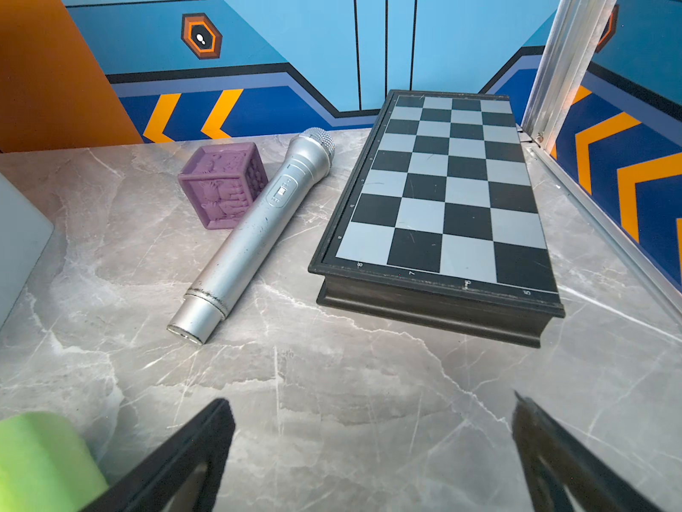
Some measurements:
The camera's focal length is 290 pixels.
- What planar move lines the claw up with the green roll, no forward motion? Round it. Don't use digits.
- fourteen centimetres to the left / four centimetres down
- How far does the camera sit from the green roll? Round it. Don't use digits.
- twelve centimetres
